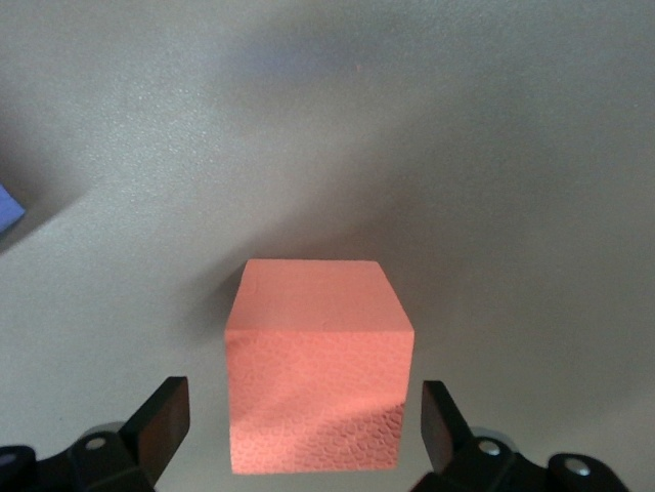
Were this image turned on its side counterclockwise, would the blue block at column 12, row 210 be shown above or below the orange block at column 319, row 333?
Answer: Below
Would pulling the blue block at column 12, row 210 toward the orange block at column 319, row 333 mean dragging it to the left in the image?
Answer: No
